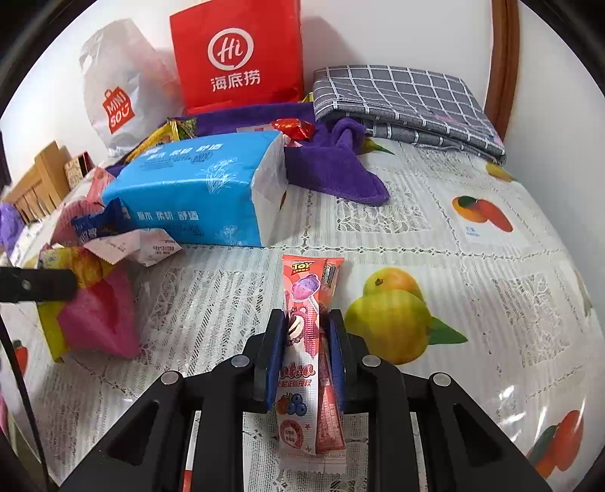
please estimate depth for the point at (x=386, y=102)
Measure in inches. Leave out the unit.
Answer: 11.0
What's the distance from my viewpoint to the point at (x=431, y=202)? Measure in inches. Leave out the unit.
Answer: 7.8
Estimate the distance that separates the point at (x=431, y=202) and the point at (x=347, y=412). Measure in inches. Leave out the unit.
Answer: 7.9
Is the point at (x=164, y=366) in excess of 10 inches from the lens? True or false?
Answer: false
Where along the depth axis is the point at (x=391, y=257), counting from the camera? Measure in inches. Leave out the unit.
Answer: 6.1
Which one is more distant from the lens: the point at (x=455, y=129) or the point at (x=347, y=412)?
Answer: point at (x=455, y=129)
